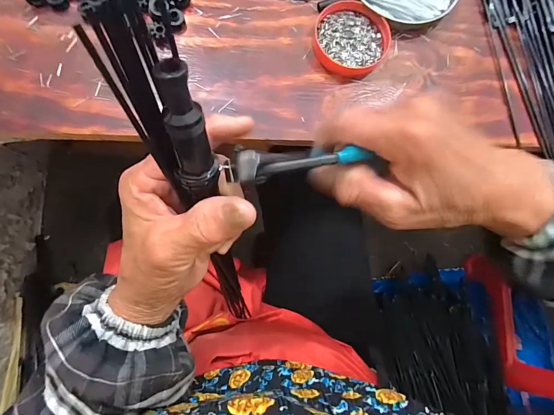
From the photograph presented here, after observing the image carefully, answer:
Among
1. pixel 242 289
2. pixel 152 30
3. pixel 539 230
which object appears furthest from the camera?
pixel 242 289

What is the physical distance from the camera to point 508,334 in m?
0.955

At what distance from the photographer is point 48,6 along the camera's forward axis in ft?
1.058

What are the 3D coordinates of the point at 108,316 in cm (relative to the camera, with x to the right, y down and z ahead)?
(-11.1, 7.1, 20.7)

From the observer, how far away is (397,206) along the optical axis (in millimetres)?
188

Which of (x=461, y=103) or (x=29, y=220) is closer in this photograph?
(x=461, y=103)

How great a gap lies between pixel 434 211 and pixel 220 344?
26.2 cm

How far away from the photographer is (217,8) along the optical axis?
1.130 ft

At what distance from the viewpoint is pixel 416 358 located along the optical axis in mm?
939

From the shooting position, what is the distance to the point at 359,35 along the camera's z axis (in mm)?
349

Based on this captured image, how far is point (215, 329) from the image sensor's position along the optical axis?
1.364ft

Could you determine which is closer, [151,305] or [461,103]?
[151,305]

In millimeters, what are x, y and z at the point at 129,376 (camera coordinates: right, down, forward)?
(-94, 107, 201)

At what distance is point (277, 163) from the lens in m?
0.178

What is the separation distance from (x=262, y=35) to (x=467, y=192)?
26.8 centimetres

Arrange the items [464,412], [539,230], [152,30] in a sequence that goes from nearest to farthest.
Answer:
1. [539,230]
2. [152,30]
3. [464,412]

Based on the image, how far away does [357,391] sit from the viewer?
23.2 cm

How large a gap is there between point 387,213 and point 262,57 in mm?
234

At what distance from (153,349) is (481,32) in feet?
1.538

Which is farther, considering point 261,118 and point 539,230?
point 261,118

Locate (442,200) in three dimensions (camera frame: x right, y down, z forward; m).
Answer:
(0.096, -0.004, 0.184)

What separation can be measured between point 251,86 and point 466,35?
26.0 cm

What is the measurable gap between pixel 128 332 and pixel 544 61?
1.629ft
